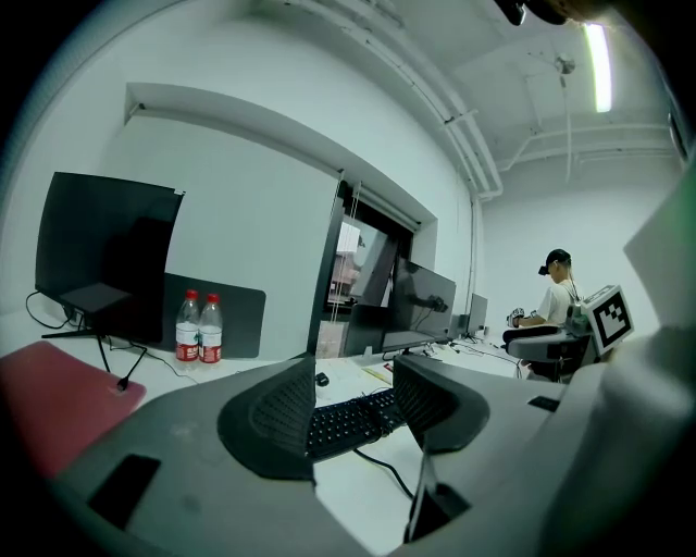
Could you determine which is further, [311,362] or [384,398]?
[384,398]

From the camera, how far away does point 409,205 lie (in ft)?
3.696

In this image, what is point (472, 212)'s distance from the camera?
1.941 m

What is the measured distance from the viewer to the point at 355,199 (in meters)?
1.019

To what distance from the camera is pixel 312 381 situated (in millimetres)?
86

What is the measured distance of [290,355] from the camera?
758 mm

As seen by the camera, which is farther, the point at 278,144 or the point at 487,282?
the point at 487,282

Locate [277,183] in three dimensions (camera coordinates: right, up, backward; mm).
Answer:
(-347, 450, -680)

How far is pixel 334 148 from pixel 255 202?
0.483 meters

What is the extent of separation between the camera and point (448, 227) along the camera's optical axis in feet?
4.525

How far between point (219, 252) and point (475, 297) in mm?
1872

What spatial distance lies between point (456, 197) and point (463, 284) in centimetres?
99.7

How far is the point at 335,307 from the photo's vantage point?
3.399 feet

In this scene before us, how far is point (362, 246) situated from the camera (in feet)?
4.015

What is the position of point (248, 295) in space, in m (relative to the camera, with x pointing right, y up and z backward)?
(-0.321, -0.055, -0.464)

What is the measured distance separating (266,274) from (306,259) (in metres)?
0.201

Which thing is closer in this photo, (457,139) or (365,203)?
(365,203)

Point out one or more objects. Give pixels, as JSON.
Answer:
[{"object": "strip light", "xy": [596, 65]}, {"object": "person", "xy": [557, 295]}]
